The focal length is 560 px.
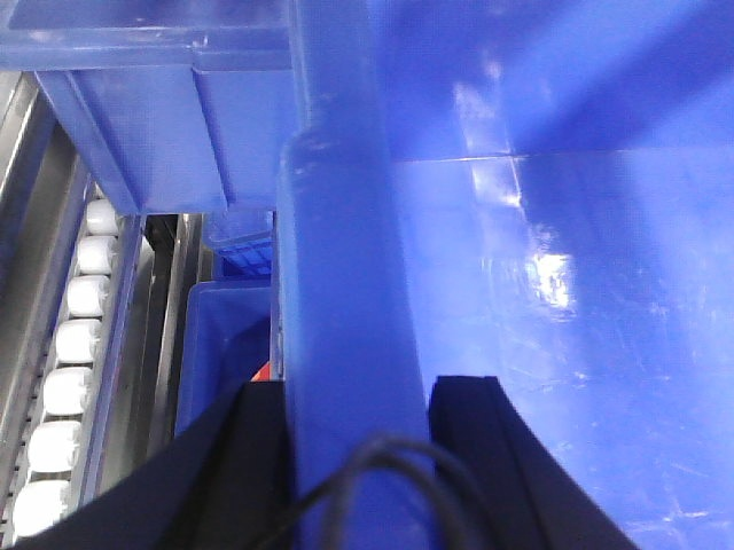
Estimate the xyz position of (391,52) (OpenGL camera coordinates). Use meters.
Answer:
(0.021, 0.097, -0.281)

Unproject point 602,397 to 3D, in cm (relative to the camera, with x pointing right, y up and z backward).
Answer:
(12.0, -7.1, -27.1)

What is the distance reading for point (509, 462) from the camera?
81 millimetres

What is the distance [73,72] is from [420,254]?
0.716 feet

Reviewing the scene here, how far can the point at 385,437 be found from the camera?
0.089 metres

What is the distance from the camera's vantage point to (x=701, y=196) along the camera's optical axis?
31.4 centimetres

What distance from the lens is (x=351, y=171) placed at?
0.416 feet

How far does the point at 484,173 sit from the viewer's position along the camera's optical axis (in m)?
0.315

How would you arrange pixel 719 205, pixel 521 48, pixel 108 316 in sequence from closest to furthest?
1. pixel 521 48
2. pixel 719 205
3. pixel 108 316

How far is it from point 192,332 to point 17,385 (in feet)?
1.307

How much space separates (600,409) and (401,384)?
0.212 metres

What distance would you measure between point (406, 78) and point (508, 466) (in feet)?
0.758

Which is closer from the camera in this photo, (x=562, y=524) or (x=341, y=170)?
(x=562, y=524)

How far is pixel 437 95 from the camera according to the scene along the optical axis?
280 mm

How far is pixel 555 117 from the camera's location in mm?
293

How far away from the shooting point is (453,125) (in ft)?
0.969

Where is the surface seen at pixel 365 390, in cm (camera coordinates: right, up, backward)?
(0.3, -2.4, -9.5)

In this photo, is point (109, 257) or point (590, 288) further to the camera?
point (109, 257)

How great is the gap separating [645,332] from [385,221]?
0.220 m

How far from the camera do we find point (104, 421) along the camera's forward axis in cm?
39.6

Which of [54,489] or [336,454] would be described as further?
[54,489]

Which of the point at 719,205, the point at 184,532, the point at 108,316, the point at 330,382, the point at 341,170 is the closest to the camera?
the point at 184,532

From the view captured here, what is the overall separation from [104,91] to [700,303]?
1.138ft
